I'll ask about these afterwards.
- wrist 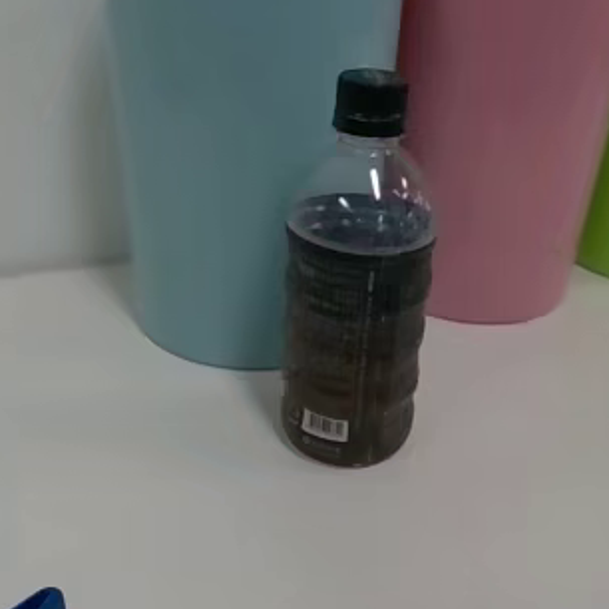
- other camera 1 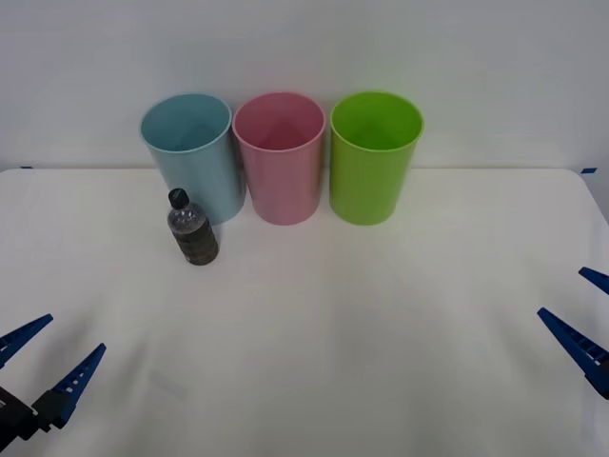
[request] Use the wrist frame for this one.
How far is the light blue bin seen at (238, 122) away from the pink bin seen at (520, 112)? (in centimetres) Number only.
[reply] 16.9
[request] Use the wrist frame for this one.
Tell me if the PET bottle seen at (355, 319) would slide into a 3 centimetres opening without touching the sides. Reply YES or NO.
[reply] NO.
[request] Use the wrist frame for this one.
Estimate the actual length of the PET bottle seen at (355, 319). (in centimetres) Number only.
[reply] 18.6
